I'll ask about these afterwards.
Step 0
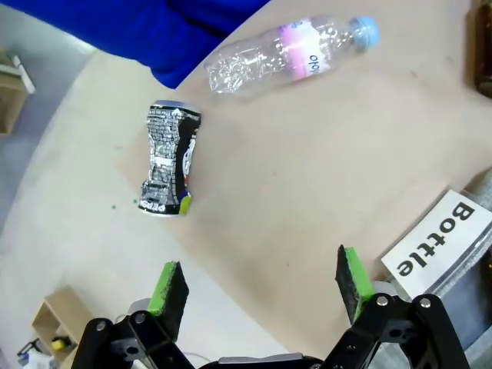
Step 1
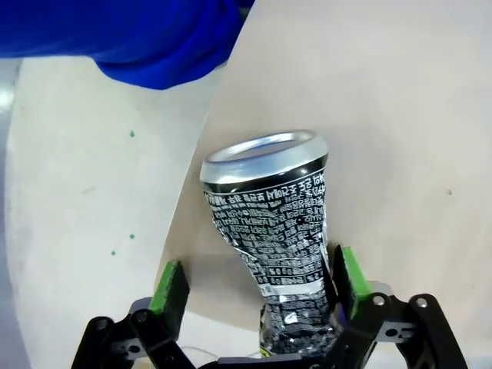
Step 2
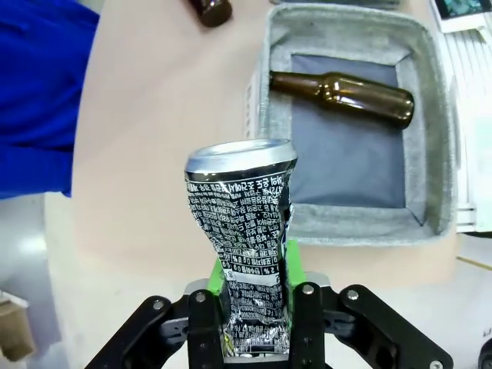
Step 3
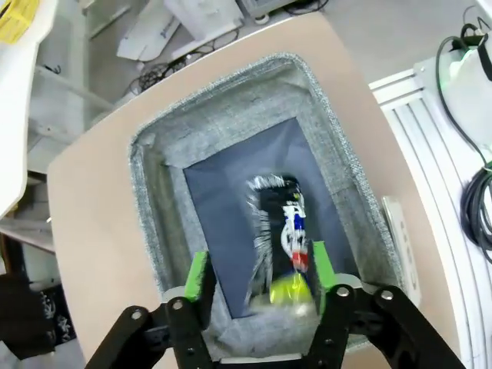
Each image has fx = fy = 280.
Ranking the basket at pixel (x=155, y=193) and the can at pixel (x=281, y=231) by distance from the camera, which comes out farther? the basket
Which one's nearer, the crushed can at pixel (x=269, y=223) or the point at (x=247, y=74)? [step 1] the crushed can at pixel (x=269, y=223)
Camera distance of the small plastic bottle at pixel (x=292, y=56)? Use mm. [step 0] The camera is 223 millimeters from the small plastic bottle at pixel (x=292, y=56).
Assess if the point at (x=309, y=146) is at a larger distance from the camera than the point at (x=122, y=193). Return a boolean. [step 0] false
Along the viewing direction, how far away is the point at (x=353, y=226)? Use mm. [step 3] The point at (x=353, y=226) sits about 283 millimeters away.
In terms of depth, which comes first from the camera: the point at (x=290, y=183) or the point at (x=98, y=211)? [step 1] Going with the point at (x=290, y=183).
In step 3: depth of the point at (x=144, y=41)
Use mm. Roughly 1531 millimeters from the viewpoint.
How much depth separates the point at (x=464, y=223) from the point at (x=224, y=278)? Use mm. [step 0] It's 103 millimeters deeper.
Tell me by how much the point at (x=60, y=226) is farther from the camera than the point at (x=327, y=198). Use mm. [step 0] Around 1135 millimeters, I think.
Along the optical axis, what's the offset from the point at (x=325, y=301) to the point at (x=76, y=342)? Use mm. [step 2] It's 1265 millimeters farther away.
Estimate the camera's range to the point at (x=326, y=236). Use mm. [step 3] About 293 millimeters from the camera.
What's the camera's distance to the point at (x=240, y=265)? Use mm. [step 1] 149 millimeters or so.
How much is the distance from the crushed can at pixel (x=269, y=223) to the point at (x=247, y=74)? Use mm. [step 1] Estimated: 72 millimeters.
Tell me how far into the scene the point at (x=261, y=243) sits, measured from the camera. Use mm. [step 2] Estimated at 115 millimeters.
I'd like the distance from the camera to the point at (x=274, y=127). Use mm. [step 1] 131 millimeters from the camera.
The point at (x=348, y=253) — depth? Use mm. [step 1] About 128 millimeters.
